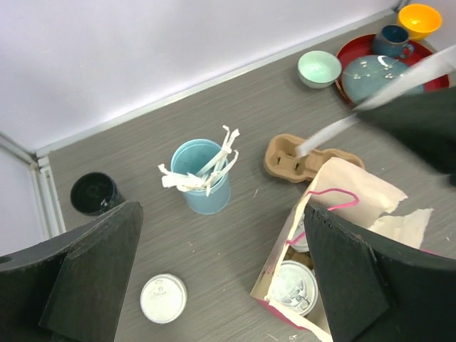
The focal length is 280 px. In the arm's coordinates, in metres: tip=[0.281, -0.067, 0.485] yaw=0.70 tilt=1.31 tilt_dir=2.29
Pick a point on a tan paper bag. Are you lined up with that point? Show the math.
Tan paper bag: at (380, 197)
Where the gripper would land if it went straight down: (236, 277)
Offset right in the picture ~ 0.210 m
Offset up in the picture ~ 0.086 m
Picture right, in the arm's axes = (cos(yaw), sin(yaw)) = (cos(0.70), sin(0.70)) = (0.765, 0.644)
Picture up, in the arm's axes = (-sin(yaw), cos(yaw)) = (-0.644, 0.765)
Move = offset right * picture right + offset up * picture up = 0.210 * (0.765, 0.644) + 0.086 * (-0.644, 0.765) = (0.105, 0.201) m
Goal = tip + move = (0.281, -0.067) + (0.105, 0.201) = (0.386, 0.134) m
Distance to move = sqrt(0.105**2 + 0.201**2) = 0.227 m
Lined up (within 0.02 m)? 0.227 >= 0.02, so no
